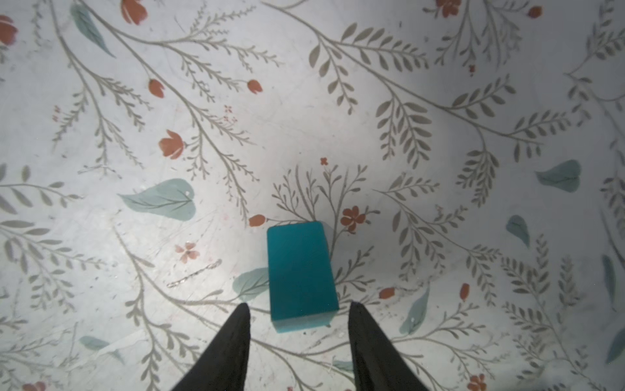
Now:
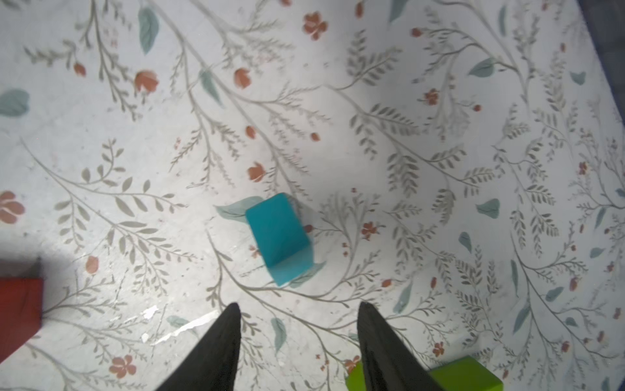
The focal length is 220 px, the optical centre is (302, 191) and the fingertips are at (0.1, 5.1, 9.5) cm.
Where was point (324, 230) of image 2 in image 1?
[282, 222]
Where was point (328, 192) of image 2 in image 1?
[284, 167]
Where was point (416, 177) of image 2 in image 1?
[427, 135]
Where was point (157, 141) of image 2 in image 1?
[29, 112]
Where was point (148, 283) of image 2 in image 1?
[50, 297]
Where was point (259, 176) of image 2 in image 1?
[178, 150]
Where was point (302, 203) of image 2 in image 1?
[246, 185]
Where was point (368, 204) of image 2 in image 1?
[349, 181]
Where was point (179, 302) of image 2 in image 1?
[92, 320]
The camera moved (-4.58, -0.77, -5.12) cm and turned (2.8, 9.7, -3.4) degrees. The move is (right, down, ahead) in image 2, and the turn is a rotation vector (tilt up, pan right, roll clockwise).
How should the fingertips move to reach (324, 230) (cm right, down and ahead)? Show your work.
Match in image 1: (282, 222)
Lens distortion: small
Corrected for the turn = (282, 222) rotated by (-2.8, -9.7, 3.4) degrees = (241, 232)
Disparity in x = 241 - 324 = -83 px
Pixels from centre = 241 - 302 = -61 px
Depth = (focal length * move right - pixels from centre * move ahead) / disparity = (220 * (-4.58) - (-61) * (-5.12)) / (-83) = (-1007.6 - 312.32) / (-83) = -1319.92 / (-83) = 15.9 cm
Right of the camera ≈ 1.6 cm
Down from the camera ≈ 2.6 cm
From the fingertips = (right, down, depth) - fingertips = (1.6, 2.6, 15.9) - (0.1, 5.1, 9.5) = (1.5, -2.5, 6.4) cm
Is that point where the fingertips would close? no
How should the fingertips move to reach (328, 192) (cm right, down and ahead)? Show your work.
Match in image 1: (284, 167)
Lens distortion: small
Corrected for the turn = (284, 167) rotated by (-2.8, -9.7, 3.4) degrees = (247, 175)
Disparity in x = 247 - 328 = -81 px
Pixels from centre = 247 - 302 = -55 px
Depth = (focal length * move right - pixels from centre * move ahead) / disparity = (220 * (-4.58) - (-55) * (-5.12)) / (-81) = (-1007.6 - 281.6) / (-81) = -1289.2 / (-81) = 15.9 cm
Right of the camera = (x - centre x) * depth / focal length = (328 - 302) * 15.9 / 220 = 1.9 cm
Down from the camera = (y - centre y) * depth / focal length = (192 - 191) * 15.9 / 220 = 0.1 cm
From the fingertips = (right, down, depth) - fingertips = (1.9, 0.1, 15.9) - (0.1, 5.1, 9.5) = (1.8, -5.0, 6.4) cm
Is that point where the fingertips would close? no
